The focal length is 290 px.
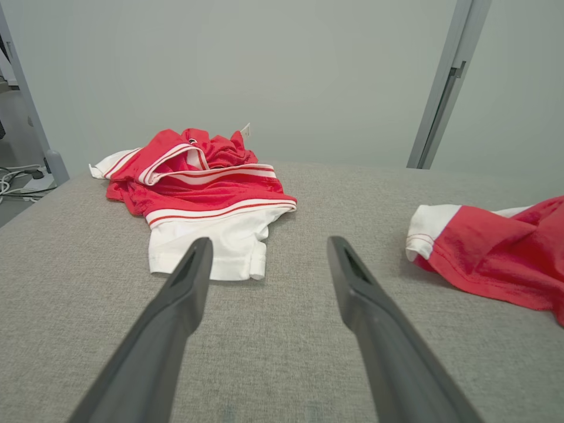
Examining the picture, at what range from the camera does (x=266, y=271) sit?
0.235m

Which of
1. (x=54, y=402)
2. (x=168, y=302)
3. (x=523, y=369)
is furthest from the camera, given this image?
(x=523, y=369)

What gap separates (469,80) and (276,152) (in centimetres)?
46.8

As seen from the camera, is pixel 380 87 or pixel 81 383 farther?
pixel 380 87

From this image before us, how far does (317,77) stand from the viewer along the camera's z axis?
0.655 metres

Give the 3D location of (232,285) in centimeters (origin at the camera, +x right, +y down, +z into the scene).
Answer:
(-3.8, 5.8, 22.1)

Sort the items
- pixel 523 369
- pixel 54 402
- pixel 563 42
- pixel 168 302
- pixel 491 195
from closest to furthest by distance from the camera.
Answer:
1. pixel 168 302
2. pixel 54 402
3. pixel 523 369
4. pixel 491 195
5. pixel 563 42

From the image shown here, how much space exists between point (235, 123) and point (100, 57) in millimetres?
336

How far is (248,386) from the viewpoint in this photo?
163 mm

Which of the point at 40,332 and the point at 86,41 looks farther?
the point at 86,41

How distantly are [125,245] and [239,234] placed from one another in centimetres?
11.1

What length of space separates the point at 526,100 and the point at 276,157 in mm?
595

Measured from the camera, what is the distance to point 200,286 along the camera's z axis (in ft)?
0.271

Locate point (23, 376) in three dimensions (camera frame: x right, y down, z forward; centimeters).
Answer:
(-15.8, 10.1, 16.1)

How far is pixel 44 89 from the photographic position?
69.0 centimetres

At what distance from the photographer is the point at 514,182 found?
0.431 m

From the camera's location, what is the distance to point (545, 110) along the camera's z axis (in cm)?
66.5

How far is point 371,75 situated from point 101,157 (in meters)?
0.728

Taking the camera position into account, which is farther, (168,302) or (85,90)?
(85,90)

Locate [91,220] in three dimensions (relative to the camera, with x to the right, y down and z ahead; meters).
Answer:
(-0.199, 0.009, 0.294)

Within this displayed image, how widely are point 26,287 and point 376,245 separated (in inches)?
11.71

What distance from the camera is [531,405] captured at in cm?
15.9

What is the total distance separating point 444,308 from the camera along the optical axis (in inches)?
8.30
